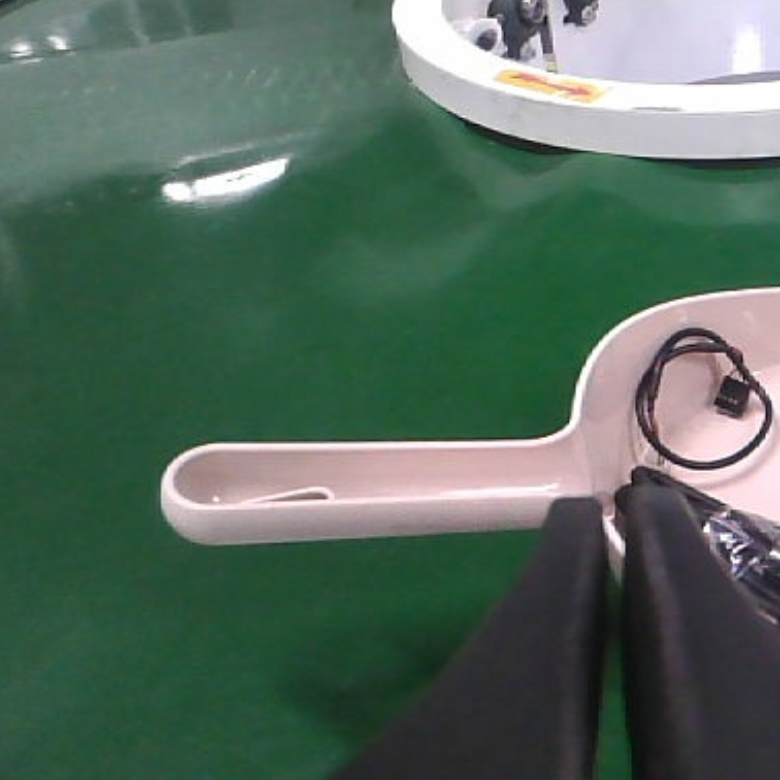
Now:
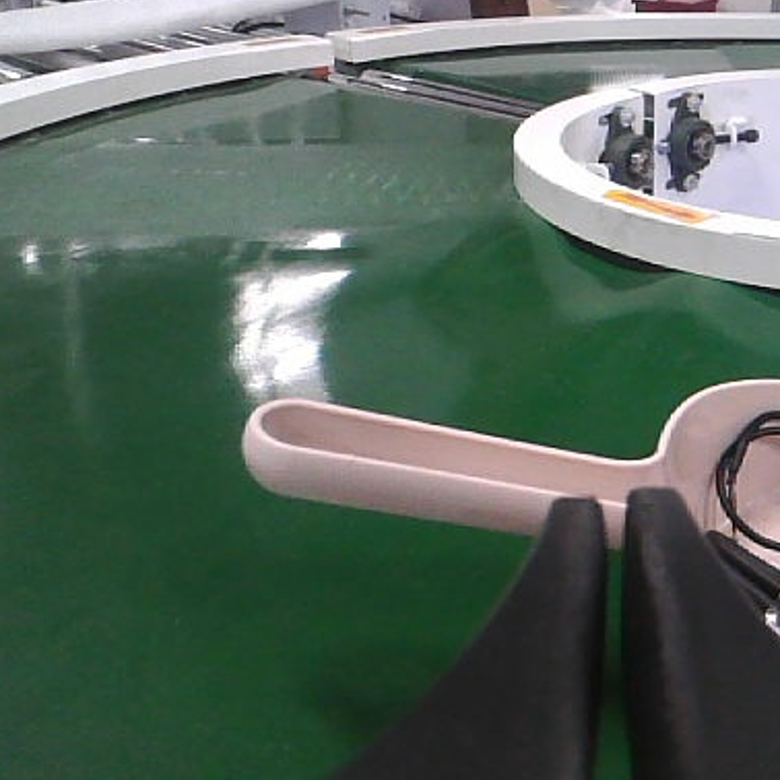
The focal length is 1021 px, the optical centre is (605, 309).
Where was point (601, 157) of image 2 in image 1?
[490, 9]
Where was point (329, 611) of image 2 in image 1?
[288, 597]
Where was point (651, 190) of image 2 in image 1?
[547, 38]
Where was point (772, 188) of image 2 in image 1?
[673, 6]
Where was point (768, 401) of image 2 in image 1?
[680, 320]
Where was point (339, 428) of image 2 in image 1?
[259, 464]
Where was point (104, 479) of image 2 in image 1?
[43, 487]
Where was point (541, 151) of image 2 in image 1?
[423, 29]
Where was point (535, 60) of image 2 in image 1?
out of view
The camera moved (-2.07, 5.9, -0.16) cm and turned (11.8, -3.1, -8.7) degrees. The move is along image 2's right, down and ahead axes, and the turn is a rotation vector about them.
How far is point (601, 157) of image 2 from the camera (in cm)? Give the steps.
In image 1: (490, 9)
Lens distortion: small
With the camera's turn undone = (490, 9) rotated by (-11.8, 3.1, 8.7) degrees = (578, 218)
Parallax in y = 218 - 157 = 61 px
Pixels from centre = 218 - 309 = -91 px
Depth = (focal length · move down - pixels from centre · move ahead) / parallax = (1021 · 5.9 - (-91) · (-0.16)) / 61 = (6023.9 - 14.56) / 61 = 6009.34 / 61 = 98.5 cm
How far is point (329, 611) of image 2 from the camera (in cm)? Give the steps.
In image 1: (288, 597)
Lens distortion: small
With the camera's turn undone = (288, 597) rotated by (-11.8, 3.1, 8.7) degrees = (267, 781)
Parallax in y = 781 - 611 = 170 px
Pixels from centre = 781 - 309 = 472 px
Depth = (focal length · move down - pixels from centre · move ahead) / parallax = (1021 · 5.9 - 472 · (-0.16)) / 170 = (6023.9 - (-75.52)) / 170 = 6099.42 / 170 = 35.9 cm
